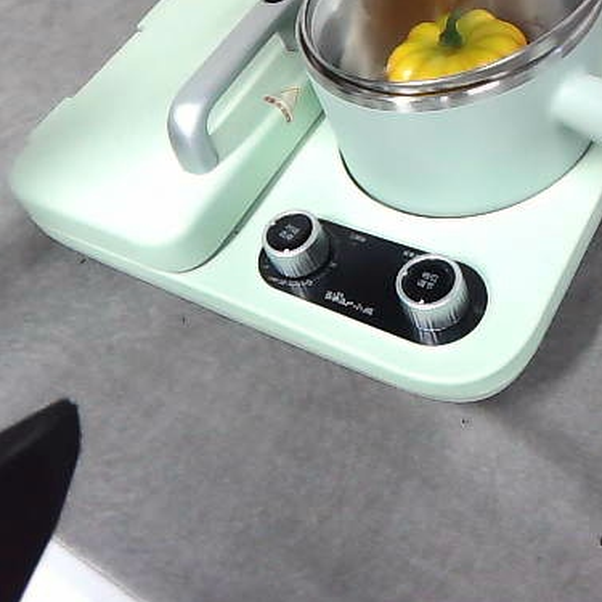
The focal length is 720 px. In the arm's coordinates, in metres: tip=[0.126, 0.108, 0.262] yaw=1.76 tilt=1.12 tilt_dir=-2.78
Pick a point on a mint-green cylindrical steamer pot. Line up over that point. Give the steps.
Mint-green cylindrical steamer pot: pixel (463, 145)
Going straight down, the gripper lands: below the picture
Offset right in the picture ≈ 0.016 m
Offset up in the picture ≈ 0.205 m
Picture right, in the arm's axes = (cos(yaw), sin(yaw)) = (cos(1.76), sin(1.76)) = (-0.188, 0.982)
Picture up, in the arm's axes = (-sin(yaw), cos(yaw)) = (-0.982, -0.188)
Move = offset right · picture right + offset up · picture up = 0.016 · (-0.188, 0.982) + 0.205 · (-0.982, -0.188) = (-0.204, -0.023) m
Target = tip + move = (0.126, 0.108) + (-0.204, -0.023) = (-0.078, 0.085) m
Distance to move = √((-0.204)² + (-0.023)²) = 0.205 m
Lined up to begin with (within 0.02 m)? 0.205 ≥ 0.02, so no
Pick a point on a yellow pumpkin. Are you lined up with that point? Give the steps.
Yellow pumpkin: pixel (448, 45)
Going straight down, the gripper lands: below the picture
Offset right in the picture ≈ 0.016 m
Offset up in the picture ≈ 0.285 m
Picture right, in the arm's axes = (cos(yaw), sin(yaw)) = (cos(1.76), sin(1.76)) = (-0.188, 0.982)
Picture up, in the arm's axes = (-sin(yaw), cos(yaw)) = (-0.982, -0.188)
Move = offset right · picture right + offset up · picture up = 0.016 · (-0.188, 0.982) + 0.285 · (-0.982, -0.188) = (-0.283, -0.038) m
Target = tip + move = (0.126, 0.108) + (-0.283, -0.038) = (-0.157, 0.070) m
Distance to move = √((-0.283)² + (-0.038)²) = 0.286 m
Lined up (within 0.02 m)? 0.286 ≥ 0.02, so no
